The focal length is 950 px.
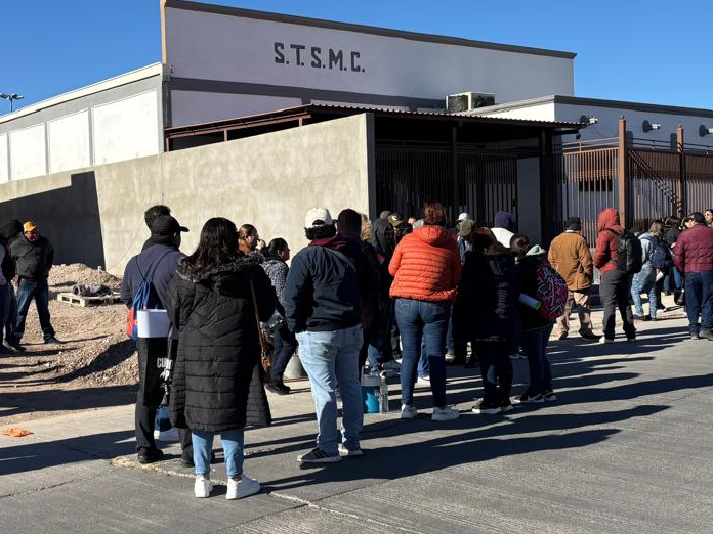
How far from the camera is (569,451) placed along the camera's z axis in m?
6.96

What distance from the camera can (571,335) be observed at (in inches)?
570

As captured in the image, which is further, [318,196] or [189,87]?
[189,87]

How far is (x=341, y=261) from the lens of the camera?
22.2 ft

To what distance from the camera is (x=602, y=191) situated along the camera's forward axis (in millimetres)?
23181

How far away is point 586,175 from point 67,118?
18021 mm

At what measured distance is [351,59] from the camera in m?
31.9

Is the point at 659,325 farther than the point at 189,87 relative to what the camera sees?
No

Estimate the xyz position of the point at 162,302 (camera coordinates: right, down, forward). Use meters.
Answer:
(-1.33, 0.24, 6.49)

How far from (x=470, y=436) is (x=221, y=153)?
14.1 m

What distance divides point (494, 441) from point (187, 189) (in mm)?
15408

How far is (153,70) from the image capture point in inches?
1065

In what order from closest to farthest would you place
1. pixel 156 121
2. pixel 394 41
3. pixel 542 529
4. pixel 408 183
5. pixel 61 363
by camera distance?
pixel 542 529, pixel 61 363, pixel 408 183, pixel 156 121, pixel 394 41

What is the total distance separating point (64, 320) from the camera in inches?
630

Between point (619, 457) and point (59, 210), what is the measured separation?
23.0 meters

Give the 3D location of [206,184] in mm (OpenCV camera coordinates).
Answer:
(-3335, -1832, 21079)

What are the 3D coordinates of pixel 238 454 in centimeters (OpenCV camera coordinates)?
(-72, 115, 579)

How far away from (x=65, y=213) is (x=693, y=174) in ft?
56.5

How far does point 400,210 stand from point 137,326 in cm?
1230

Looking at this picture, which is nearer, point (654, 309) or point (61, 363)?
point (61, 363)

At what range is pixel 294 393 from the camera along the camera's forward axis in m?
9.67

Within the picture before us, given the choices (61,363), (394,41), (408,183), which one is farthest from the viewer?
(394,41)

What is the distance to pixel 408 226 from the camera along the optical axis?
40.8 ft
